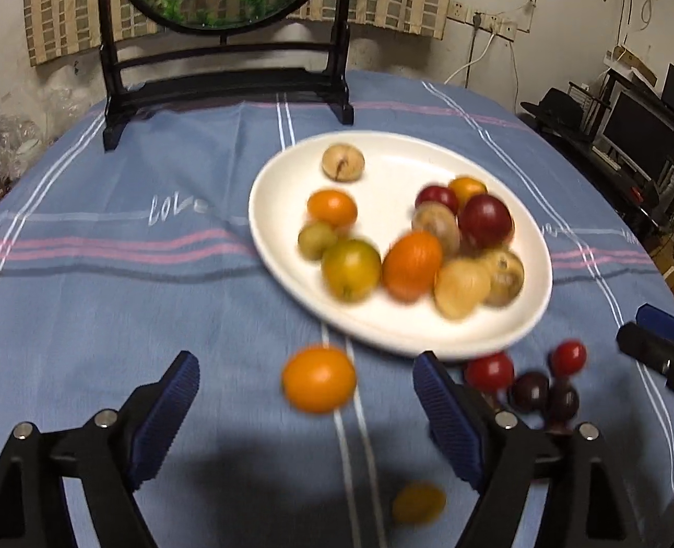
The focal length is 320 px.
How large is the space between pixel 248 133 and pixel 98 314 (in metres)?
0.279

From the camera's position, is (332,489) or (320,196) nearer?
(332,489)

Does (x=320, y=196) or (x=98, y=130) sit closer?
(x=320, y=196)

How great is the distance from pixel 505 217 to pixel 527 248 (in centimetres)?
7.1

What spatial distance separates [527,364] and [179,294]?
0.833 ft

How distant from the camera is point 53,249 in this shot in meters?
0.196

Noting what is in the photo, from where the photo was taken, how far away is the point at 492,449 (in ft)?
0.222

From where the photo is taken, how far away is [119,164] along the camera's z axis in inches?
11.64

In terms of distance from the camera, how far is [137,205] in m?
0.250

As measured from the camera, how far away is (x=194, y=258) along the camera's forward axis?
0.219 meters

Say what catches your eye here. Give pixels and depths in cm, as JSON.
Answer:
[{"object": "small yellow fruit", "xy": [419, 501], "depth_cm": 12.2}, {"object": "white plate", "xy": [399, 166], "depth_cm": 32.2}, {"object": "round blue striped tablecloth", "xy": [95, 302], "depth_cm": 18.0}, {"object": "loose orange", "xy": [319, 378], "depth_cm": 14.8}]

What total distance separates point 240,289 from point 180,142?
0.792 feet

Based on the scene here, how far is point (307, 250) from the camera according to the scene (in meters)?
0.217

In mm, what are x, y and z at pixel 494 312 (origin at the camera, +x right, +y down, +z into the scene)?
(118, 29, 220)

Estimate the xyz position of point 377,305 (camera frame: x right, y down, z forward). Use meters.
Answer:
(0.027, 0.021, 0.212)

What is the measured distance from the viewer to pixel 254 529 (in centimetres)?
11.7

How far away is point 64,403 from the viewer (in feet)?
0.432

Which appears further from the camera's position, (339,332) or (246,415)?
(339,332)
